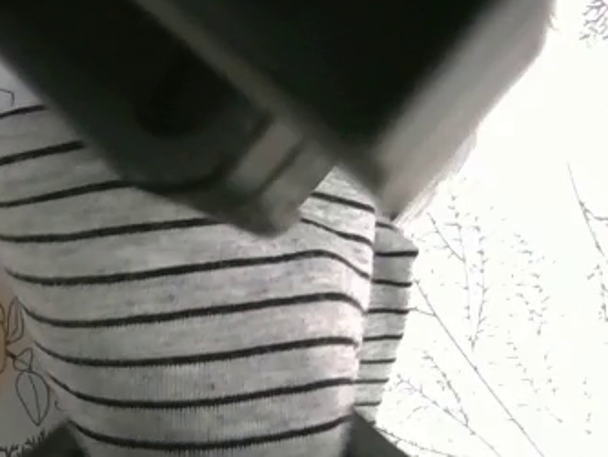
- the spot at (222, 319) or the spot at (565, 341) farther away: The spot at (565, 341).
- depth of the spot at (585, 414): 7.8 inches.
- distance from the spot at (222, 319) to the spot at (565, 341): 4.9 inches.
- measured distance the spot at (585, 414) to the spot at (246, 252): 5.5 inches.
